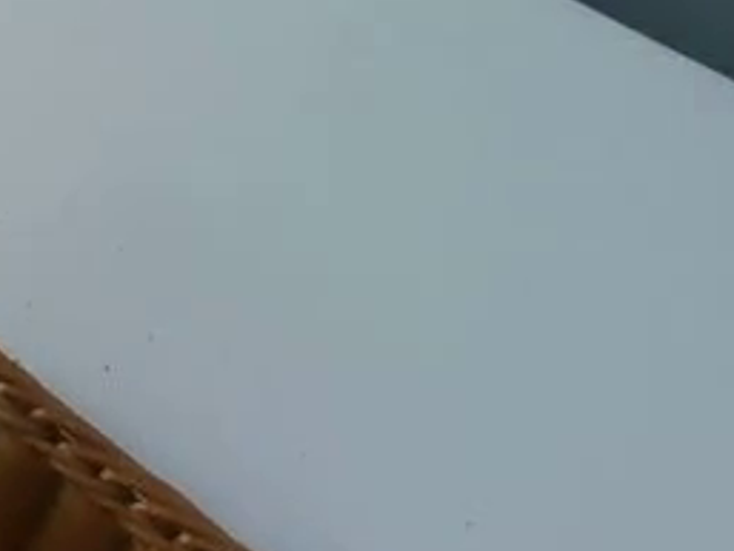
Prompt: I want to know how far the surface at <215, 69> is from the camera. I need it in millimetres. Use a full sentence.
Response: The depth of the surface at <215, 69> is 544mm.

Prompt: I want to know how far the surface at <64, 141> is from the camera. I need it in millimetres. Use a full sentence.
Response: The depth of the surface at <64, 141> is 523mm.

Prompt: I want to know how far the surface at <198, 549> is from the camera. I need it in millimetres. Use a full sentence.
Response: The depth of the surface at <198, 549> is 407mm.

